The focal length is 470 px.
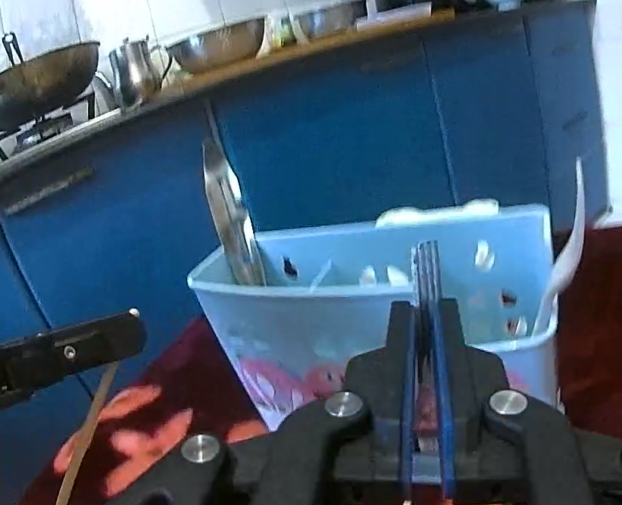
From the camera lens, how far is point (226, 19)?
3.769 ft

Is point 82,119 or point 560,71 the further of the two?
point 560,71

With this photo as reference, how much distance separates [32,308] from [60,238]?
12.2 cm

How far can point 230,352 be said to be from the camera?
0.891 ft

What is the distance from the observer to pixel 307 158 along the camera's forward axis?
31.91 inches

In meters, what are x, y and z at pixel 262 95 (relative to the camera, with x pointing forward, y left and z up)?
(0.739, 0.087, 0.256)

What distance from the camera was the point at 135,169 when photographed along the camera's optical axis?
2.199 ft

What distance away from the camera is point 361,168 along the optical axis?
872 millimetres

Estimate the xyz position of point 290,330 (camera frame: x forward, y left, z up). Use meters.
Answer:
(0.228, 0.011, -0.038)

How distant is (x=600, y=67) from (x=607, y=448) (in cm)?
160.2

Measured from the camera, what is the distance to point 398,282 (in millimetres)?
262

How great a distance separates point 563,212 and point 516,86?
471mm

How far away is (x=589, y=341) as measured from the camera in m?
0.295

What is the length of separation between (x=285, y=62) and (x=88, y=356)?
0.661 m

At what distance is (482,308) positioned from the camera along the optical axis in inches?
9.70

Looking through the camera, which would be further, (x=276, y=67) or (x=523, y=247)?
(x=276, y=67)

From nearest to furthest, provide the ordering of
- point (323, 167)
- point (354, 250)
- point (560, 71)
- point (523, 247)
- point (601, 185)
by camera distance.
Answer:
point (523, 247)
point (354, 250)
point (323, 167)
point (560, 71)
point (601, 185)

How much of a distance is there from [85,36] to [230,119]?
60.8 cm

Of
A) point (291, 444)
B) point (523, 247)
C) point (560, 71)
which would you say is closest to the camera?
point (291, 444)

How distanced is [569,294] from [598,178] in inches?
51.43

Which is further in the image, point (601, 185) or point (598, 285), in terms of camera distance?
point (601, 185)

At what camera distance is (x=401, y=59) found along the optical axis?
85.6cm

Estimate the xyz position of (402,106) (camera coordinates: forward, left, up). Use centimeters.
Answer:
(88.4, -17.8, 29.2)
